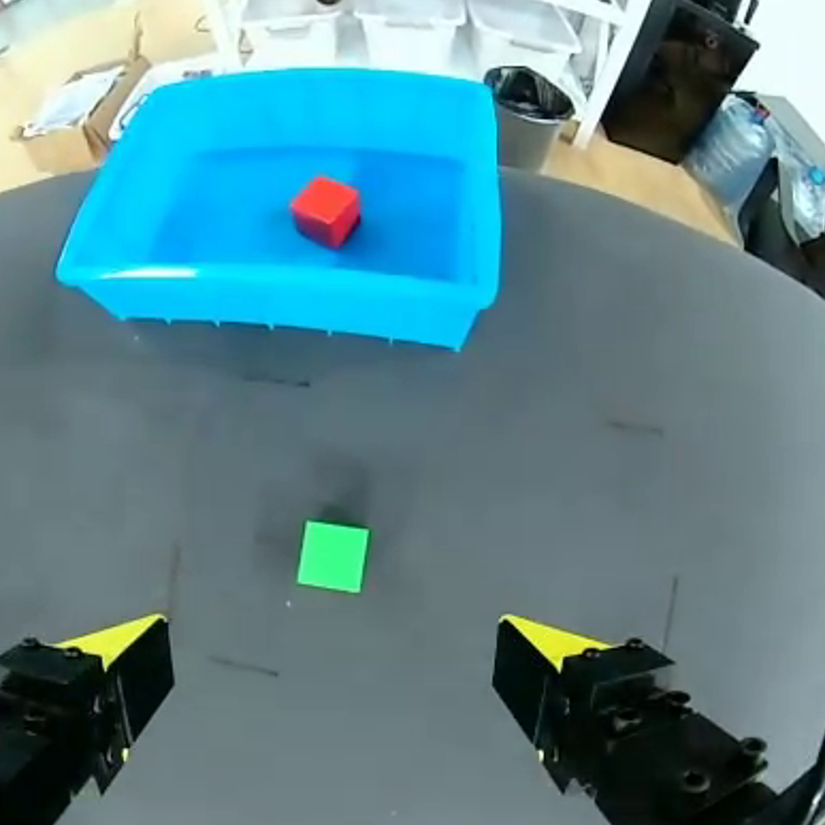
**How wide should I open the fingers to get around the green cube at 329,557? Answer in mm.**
30 millimeters

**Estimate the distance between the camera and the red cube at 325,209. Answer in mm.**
221 millimeters

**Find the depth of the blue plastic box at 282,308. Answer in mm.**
219 millimeters

